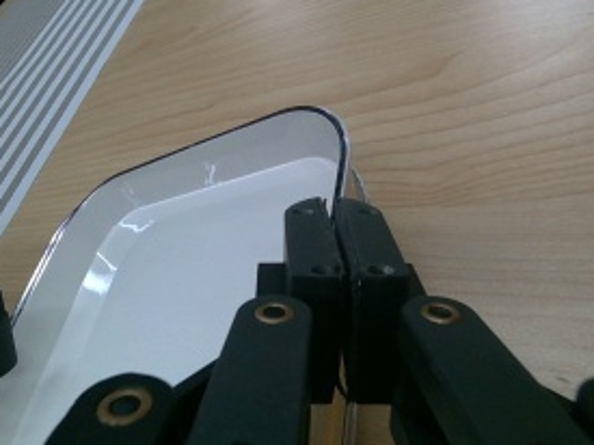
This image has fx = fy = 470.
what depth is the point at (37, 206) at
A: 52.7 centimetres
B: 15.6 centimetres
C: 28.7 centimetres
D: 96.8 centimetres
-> C
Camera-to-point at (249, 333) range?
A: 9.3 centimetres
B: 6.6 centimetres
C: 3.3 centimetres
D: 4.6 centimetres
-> B
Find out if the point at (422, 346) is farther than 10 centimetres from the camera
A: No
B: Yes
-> A
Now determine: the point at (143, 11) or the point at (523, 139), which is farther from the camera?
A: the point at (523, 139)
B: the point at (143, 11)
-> B
